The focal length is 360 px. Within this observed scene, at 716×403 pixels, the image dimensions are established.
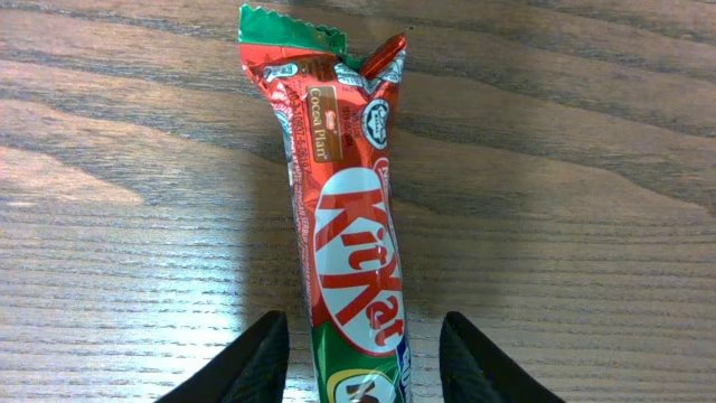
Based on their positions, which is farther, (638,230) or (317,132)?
(638,230)

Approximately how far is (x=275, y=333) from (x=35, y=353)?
0.240ft

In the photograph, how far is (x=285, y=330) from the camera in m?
0.097

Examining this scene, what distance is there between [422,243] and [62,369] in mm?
108

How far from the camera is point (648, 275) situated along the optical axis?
0.107 m

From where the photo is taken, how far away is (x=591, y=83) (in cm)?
9.9

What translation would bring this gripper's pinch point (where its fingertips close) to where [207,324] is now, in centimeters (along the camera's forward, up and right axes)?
(0.7, -0.1, -4.2)

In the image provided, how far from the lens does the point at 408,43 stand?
9.6cm

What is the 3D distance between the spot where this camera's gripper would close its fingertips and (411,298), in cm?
1.9

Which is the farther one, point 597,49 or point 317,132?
point 597,49

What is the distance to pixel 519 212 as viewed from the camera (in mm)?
103

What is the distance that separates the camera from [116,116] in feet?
0.310

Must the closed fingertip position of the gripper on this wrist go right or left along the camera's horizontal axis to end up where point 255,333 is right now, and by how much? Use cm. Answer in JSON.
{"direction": "left", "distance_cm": 2.2}

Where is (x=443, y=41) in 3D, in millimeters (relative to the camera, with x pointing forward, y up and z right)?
(96, 42, 22)

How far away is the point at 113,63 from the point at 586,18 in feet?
0.413

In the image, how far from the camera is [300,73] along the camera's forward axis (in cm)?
7.0

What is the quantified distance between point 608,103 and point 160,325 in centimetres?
14.0

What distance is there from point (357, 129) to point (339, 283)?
3.0 cm

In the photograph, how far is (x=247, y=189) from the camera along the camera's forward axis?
9.8cm

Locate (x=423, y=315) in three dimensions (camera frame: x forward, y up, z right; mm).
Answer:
(105, -33, 18)

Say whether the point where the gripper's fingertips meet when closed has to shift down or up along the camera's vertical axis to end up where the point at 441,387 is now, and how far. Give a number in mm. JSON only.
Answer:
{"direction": "down", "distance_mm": 22}

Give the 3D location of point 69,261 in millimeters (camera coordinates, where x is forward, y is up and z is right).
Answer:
(98, -16, -79)

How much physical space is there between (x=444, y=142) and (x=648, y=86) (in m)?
0.060

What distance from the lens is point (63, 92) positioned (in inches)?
3.66
